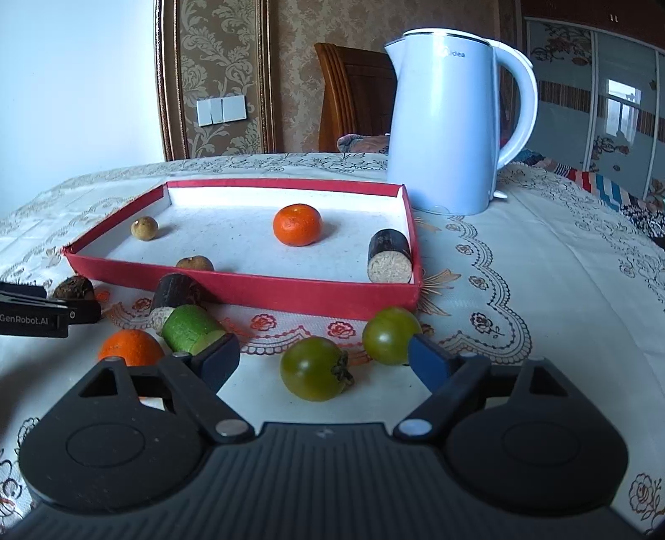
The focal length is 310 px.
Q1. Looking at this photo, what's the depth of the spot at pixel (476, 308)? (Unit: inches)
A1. 8.4 in.

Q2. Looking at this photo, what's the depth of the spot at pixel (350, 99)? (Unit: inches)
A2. 44.4 in.

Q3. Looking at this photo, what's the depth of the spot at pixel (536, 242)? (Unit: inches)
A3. 11.8 in.

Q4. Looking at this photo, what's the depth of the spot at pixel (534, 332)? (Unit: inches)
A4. 7.4 in.

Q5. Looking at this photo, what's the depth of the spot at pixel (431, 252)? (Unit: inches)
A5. 11.1 in.

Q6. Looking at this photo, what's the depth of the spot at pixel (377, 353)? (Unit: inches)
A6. 6.6 in.

